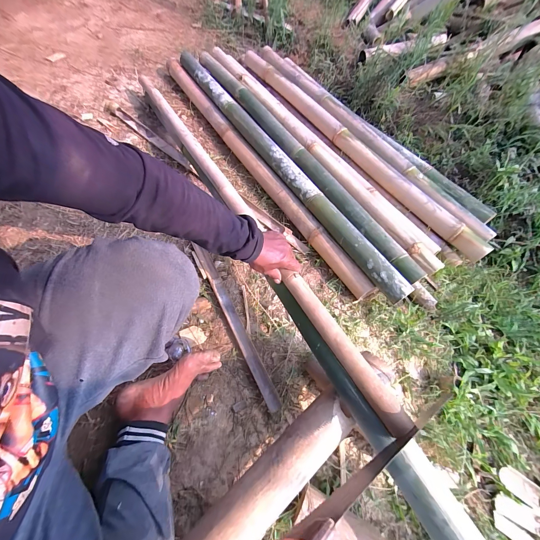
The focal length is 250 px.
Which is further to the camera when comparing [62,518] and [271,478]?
[271,478]

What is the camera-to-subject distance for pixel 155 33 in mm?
1746

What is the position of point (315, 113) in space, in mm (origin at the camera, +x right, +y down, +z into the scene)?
(233, -806, 1299)

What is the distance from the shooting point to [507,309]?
825 millimetres

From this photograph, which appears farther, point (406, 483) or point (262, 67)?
point (262, 67)

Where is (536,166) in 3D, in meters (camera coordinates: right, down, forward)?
(1.055, -0.410, 1.002)

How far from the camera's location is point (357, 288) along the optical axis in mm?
770

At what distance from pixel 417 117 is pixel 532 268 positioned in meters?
0.87

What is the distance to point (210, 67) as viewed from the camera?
4.350ft

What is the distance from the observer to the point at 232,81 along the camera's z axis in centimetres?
122.5

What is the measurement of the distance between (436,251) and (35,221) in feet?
4.22

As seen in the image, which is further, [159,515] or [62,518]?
[159,515]

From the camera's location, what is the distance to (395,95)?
4.271ft

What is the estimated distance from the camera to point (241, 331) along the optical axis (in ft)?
2.17

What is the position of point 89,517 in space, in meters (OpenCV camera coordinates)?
(-0.244, 0.334, 0.342)

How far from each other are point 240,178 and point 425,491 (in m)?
1.01

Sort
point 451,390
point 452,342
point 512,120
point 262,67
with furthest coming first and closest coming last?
point 262,67, point 512,120, point 452,342, point 451,390

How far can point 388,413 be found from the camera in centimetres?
41.5

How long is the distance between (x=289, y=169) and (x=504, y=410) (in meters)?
0.93

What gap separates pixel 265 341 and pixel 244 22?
2483 millimetres

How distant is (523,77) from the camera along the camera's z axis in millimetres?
1073

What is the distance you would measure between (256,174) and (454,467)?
3.433 ft

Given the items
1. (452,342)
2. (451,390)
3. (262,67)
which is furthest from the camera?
(262,67)
